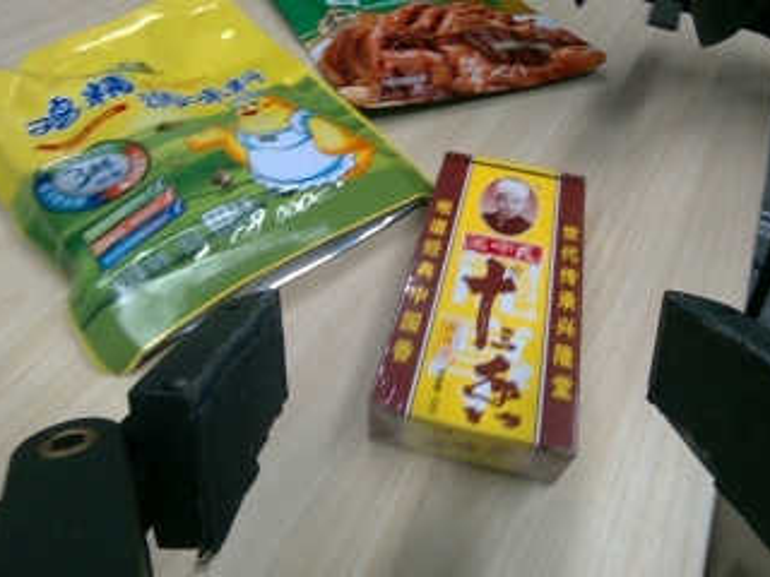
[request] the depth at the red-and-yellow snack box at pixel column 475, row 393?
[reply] 148 millimetres.
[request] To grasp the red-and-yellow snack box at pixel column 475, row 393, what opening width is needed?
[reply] 57 millimetres.
